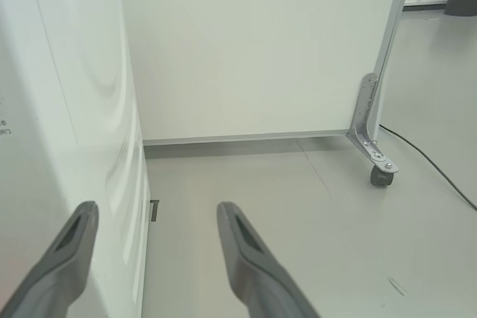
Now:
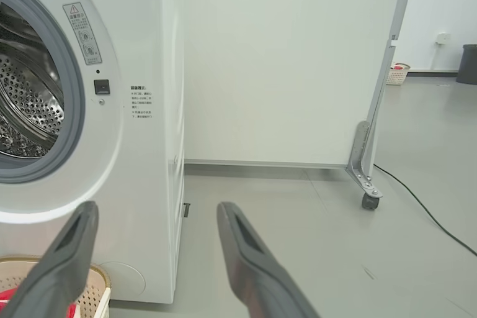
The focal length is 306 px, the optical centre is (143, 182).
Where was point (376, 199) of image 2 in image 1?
[390, 175]
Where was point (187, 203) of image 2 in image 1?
[154, 200]
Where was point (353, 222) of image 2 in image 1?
[363, 206]
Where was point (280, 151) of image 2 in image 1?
[266, 120]
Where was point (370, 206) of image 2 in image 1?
[381, 183]
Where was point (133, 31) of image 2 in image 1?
out of view
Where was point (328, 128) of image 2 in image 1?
[325, 85]
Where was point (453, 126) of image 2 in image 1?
[454, 66]
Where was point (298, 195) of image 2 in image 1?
[291, 175]
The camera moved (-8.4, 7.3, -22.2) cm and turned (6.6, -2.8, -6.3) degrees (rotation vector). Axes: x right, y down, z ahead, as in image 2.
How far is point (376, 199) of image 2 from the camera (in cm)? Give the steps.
Match in image 1: (390, 175)
Lens distortion: too large to triangulate
Depth by eye ~ 87.8 cm
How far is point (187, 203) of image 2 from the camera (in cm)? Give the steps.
Match in image 1: (154, 200)
Lens distortion: small
Corrected for the turn = (154, 200) rotated by (-6.6, 2.8, 6.3) degrees = (165, 238)
Disparity in y = 238 - 203 = 35 px
Pixels from centre = 238 - 182 = 56 px
Depth = (focal length * move down - pixels from centre * move ahead) / disparity = (306 * 7.3 - 56 * (-22.2)) / 35 = (2233.8 - (-1243.2)) / 35 = 3477 / 35 = 99.3 cm
